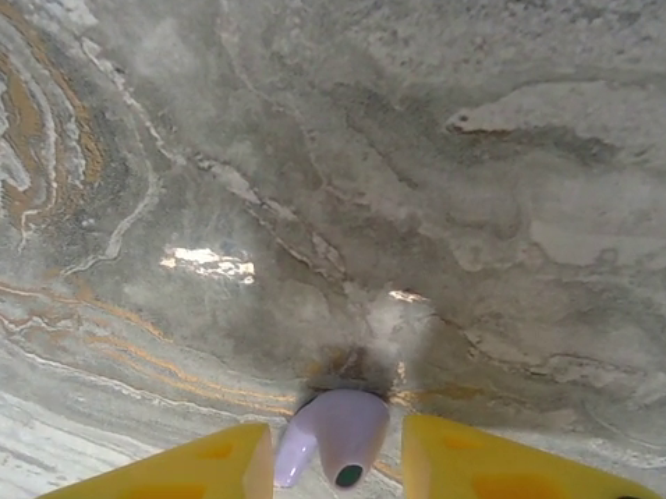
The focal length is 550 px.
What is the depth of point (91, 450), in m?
0.124
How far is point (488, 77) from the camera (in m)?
0.071
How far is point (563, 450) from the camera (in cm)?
9.6
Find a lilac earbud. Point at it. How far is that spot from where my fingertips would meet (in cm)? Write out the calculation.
Where the fingertips would meet: at (337, 443), depth: about 9.4 cm
Lilac earbud: at (343, 424), depth: about 9.2 cm
Ahead = object depth - fingertip depth = 9.2 - 9.4 = -0.2 cm
Right of the fingertips: about 0.1 cm
Down from the fingertips: about -0.4 cm
Distance = sqrt(ahead^2 + right^2 + down^2) = sqrt((-0.2)^2 + 0.1^2 + (-0.4)^2) = 0.5 cm
